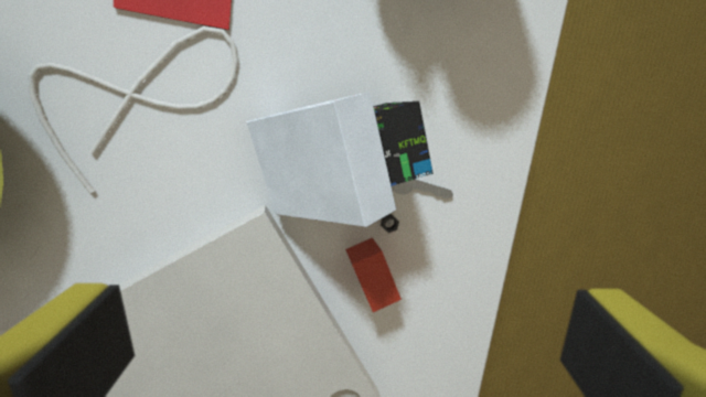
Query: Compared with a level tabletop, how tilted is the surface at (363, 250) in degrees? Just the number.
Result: 90
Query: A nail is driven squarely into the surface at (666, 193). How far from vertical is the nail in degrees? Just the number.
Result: 0
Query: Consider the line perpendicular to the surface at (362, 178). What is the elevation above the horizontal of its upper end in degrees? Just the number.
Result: 58
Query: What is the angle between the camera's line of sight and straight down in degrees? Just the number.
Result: 17
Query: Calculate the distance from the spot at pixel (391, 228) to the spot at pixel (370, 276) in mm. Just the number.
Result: 44
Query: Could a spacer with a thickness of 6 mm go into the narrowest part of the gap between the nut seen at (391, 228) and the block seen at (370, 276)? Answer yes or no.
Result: yes
